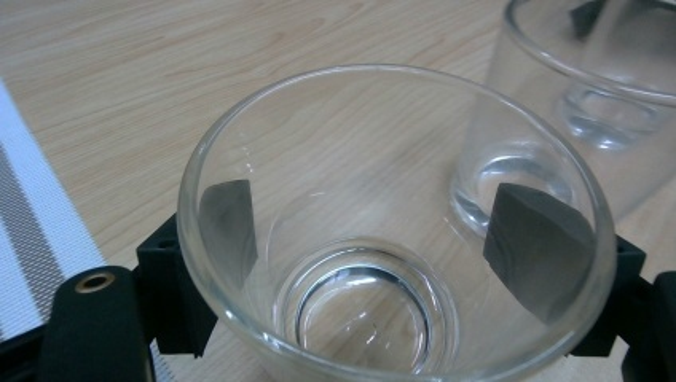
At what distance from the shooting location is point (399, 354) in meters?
0.10

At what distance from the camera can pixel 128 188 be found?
170 millimetres

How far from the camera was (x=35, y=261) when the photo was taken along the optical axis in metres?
0.14

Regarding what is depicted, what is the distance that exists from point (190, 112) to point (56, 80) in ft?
0.35

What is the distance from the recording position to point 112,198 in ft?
0.55

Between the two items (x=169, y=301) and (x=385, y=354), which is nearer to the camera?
(x=169, y=301)

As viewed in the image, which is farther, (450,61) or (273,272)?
(450,61)

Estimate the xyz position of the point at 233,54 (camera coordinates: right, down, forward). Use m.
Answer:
(-0.077, -0.101, 0.255)

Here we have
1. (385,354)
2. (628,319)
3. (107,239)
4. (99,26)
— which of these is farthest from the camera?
(99,26)

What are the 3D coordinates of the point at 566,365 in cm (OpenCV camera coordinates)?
(6.8, 5.2, 10.2)

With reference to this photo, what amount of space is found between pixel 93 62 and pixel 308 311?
0.25 m

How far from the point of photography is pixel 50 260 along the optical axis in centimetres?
14.4

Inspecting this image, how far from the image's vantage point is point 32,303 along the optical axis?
13.2cm

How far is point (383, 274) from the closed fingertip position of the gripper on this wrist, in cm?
2.4

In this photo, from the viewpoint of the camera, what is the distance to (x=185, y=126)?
0.20 metres

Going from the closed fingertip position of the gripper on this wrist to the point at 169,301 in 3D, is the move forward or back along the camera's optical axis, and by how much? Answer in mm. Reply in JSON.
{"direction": "back", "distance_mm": 45}

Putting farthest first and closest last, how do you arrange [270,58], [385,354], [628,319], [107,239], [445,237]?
[270,58] > [107,239] > [445,237] > [385,354] > [628,319]

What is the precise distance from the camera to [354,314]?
0.11 meters

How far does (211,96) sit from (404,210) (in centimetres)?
15.4

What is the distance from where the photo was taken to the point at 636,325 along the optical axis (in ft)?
0.20

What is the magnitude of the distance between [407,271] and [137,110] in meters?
0.19

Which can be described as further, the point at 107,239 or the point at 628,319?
the point at 107,239

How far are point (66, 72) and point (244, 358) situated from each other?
244 millimetres

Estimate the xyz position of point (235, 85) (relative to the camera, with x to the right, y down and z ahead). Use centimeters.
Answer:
(-6.8, -7.0, 22.9)

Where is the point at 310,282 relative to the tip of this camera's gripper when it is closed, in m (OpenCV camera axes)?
(-0.019, 0.024, 0.005)

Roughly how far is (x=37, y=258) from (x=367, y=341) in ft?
0.47

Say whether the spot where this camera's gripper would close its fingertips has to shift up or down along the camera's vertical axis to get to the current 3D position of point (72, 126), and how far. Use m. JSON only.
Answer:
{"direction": "up", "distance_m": 0.045}
